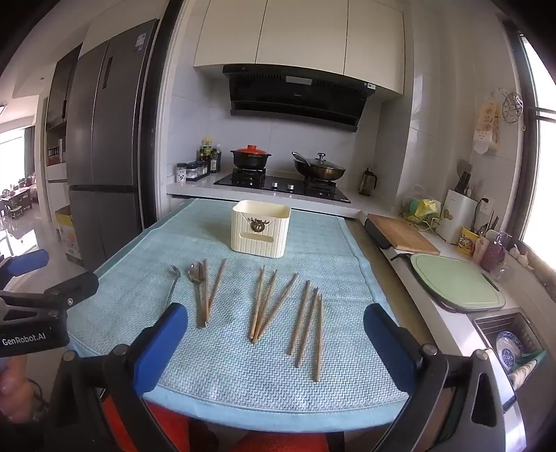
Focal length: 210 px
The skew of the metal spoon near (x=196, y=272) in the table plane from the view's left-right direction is 75 degrees.
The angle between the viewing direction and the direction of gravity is 68 degrees.
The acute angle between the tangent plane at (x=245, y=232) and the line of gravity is 2 degrees.
